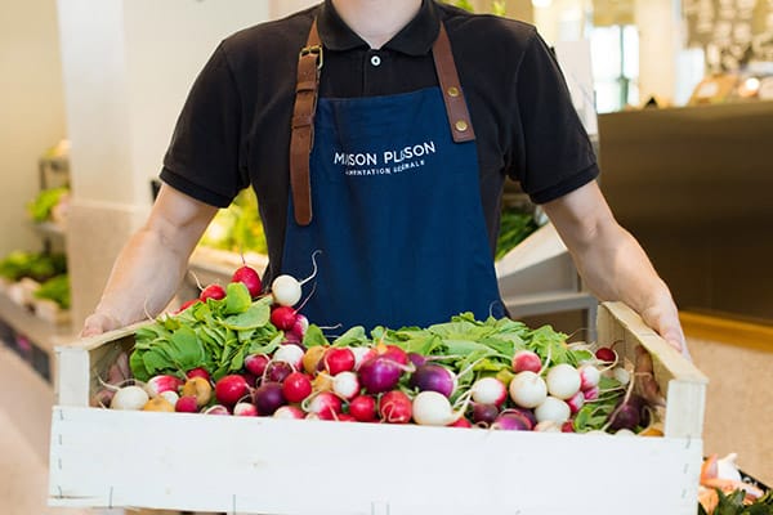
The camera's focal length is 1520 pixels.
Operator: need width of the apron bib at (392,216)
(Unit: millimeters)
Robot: The estimated width of the apron bib at (392,216) is 250 mm.
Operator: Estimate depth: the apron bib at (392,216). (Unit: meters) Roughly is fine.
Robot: The apron bib at (392,216) is at a depth of 1.65 m.
